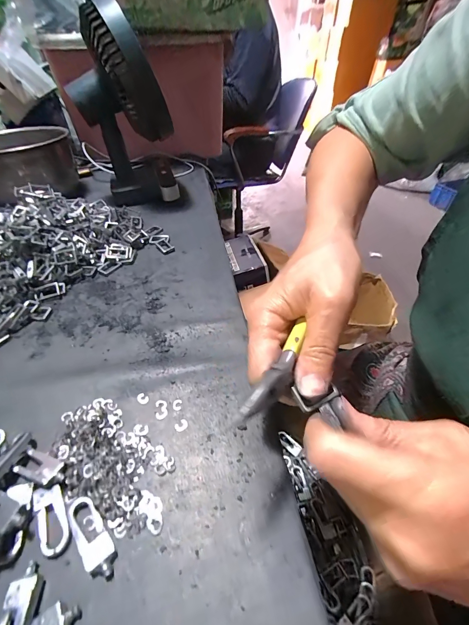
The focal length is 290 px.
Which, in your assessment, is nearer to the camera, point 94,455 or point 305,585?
point 305,585

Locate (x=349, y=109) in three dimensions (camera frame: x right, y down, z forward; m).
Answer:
(0.119, -0.212, 0.312)

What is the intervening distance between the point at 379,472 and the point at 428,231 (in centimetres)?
80.4

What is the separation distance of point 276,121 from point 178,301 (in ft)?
4.42

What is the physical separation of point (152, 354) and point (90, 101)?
1.236 ft

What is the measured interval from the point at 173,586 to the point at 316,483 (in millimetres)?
239

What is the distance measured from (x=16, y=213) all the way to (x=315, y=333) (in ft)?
1.29

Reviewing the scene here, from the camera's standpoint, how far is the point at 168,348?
0.848 feet

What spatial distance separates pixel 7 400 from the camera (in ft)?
0.71

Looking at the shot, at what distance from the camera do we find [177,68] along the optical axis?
52.5 centimetres

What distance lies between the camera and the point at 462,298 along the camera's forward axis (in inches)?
7.50

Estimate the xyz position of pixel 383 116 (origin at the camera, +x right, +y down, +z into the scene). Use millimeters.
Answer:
(133, -175, 267)

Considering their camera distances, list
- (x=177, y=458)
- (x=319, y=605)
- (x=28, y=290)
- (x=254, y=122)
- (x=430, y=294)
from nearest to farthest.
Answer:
1. (x=319, y=605)
2. (x=177, y=458)
3. (x=430, y=294)
4. (x=28, y=290)
5. (x=254, y=122)

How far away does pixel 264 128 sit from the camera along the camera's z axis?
130.5cm

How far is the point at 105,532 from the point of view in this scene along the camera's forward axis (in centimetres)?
15.7

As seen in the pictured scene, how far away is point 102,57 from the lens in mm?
358

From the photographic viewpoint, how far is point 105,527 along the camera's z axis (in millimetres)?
159

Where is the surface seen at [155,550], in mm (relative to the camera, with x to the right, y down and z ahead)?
(-43, 130, 154)

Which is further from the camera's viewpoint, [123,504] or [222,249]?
[222,249]

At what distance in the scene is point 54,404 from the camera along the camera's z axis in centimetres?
21.6

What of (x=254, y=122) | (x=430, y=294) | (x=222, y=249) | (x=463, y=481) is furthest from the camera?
(x=254, y=122)

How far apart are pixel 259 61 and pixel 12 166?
3.536 ft

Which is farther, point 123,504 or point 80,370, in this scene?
point 80,370
